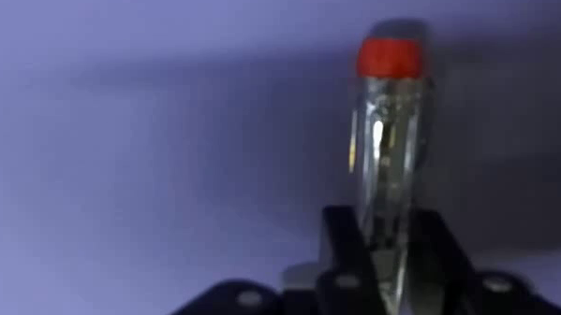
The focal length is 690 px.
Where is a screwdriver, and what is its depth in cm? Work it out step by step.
Pixel: (389, 129)
Edges: (349, 164), (417, 169)
Apparent size = sqrt((417 - 349)^2 + (169 - 164)^2) = 68 px
Actual size: about 1.7 cm
Depth = focal length * actual size / apparent size = 690 * 1.7 / 68 = 17.2 cm
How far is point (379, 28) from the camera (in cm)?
16.8
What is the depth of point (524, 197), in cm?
17.7
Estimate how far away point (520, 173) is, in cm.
17.5
